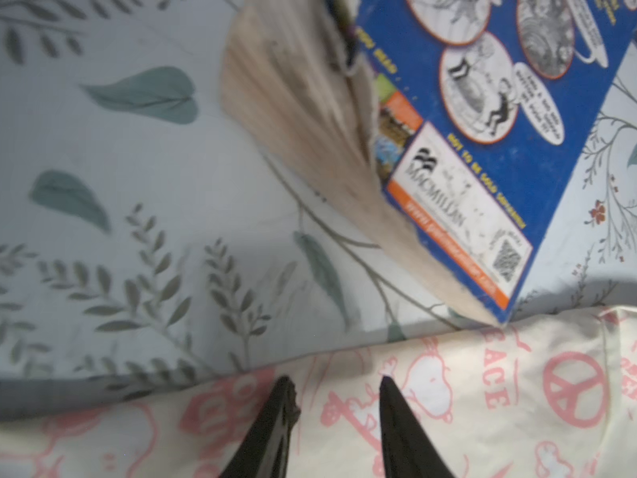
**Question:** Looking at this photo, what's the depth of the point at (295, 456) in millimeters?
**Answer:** 99 mm

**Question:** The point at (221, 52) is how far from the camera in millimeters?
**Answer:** 98 mm

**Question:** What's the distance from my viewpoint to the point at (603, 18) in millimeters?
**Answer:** 121 mm

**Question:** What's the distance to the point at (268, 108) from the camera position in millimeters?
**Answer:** 79 mm

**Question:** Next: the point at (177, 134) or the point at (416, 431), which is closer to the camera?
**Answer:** The point at (416, 431)

